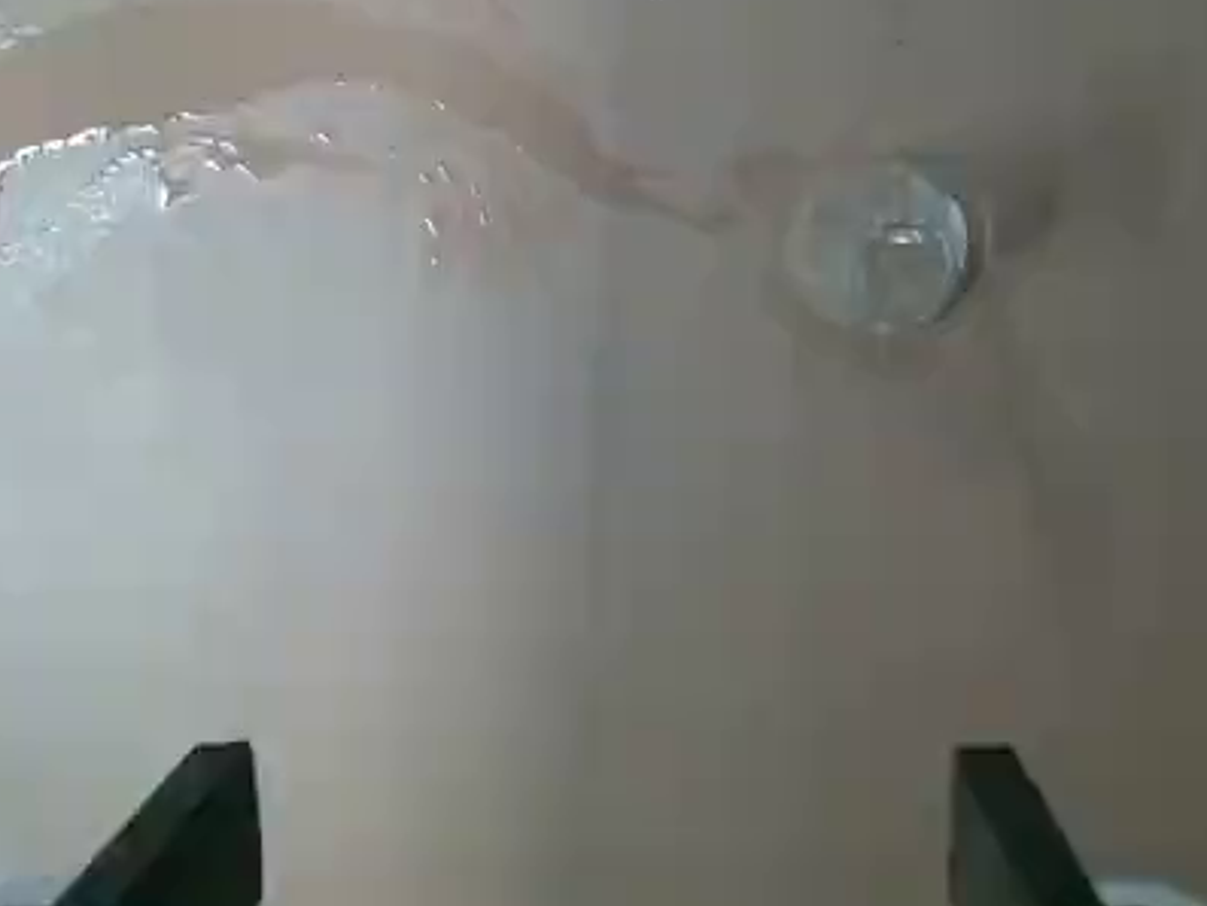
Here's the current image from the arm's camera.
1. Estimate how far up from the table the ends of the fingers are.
17.9 inches
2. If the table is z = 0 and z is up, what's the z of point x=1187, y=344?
0.0 inches
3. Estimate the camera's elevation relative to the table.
23.6 inches
